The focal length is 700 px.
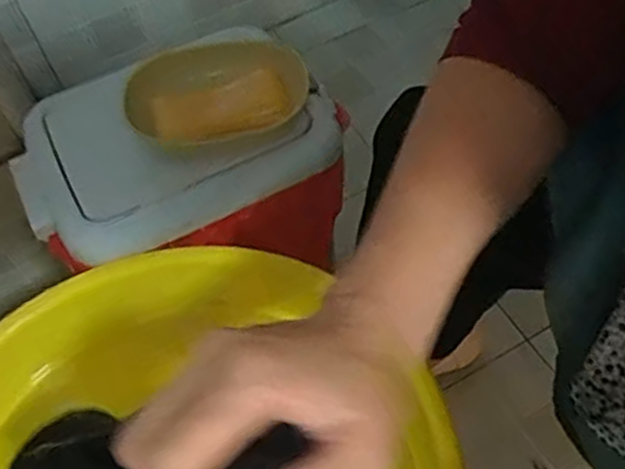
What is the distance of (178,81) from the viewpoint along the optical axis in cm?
59.4

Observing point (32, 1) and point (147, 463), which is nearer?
point (147, 463)

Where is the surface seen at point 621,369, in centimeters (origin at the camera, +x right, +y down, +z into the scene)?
(19.5, 8.5, 43.5)

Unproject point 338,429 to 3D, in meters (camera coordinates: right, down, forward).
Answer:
(0.009, 0.069, 0.249)

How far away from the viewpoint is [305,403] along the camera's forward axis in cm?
25.0

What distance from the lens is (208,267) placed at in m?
0.555

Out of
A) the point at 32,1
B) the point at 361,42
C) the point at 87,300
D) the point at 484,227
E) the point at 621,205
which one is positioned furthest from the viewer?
the point at 361,42

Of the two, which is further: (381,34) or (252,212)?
(381,34)

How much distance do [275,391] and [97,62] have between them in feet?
3.240

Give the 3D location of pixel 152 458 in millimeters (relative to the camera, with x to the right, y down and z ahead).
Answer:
(-55, 77, 245)

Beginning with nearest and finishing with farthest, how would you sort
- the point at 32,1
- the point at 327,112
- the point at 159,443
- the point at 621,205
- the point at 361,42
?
the point at 159,443
the point at 621,205
the point at 327,112
the point at 32,1
the point at 361,42

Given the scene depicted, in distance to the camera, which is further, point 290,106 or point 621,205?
point 290,106

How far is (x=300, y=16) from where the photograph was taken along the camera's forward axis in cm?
123.7

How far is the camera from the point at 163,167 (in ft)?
1.827

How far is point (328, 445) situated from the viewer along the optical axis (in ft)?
0.810

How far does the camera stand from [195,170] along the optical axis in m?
0.565

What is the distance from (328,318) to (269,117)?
1.059 ft

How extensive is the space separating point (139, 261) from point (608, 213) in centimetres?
34.4

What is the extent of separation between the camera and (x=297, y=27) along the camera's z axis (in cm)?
124.2

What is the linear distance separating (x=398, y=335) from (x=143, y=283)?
31.7 cm

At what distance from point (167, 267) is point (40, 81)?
653 mm

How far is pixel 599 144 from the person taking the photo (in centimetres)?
39.6

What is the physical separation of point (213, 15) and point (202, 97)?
63.8 centimetres
